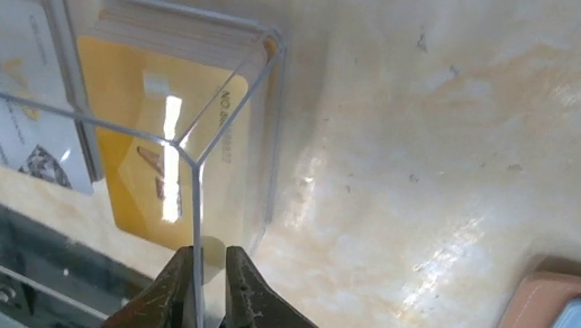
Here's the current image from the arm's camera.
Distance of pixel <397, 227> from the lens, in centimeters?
Looks like 17.8 cm.
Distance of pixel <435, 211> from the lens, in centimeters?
Looks like 16.8 cm.
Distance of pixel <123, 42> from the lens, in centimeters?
Looks like 13.7 cm.
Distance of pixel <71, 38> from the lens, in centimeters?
Looks like 16.2 cm.
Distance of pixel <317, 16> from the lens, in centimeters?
Looks like 13.9 cm.
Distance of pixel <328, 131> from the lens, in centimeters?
Looks like 16.2 cm.
